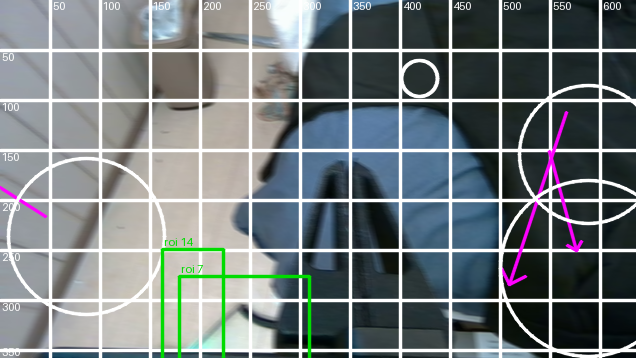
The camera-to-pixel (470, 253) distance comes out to 415 millimetres.
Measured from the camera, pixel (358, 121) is 448 millimetres away.
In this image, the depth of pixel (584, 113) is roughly 431 millimetres.
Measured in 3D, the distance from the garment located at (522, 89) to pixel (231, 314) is 910 millimetres.
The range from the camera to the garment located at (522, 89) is 451 millimetres.
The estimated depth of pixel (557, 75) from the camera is 462 millimetres.
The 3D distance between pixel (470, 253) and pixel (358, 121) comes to 228 millimetres.
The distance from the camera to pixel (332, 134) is 452 millimetres.
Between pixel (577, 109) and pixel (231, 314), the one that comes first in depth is pixel (577, 109).
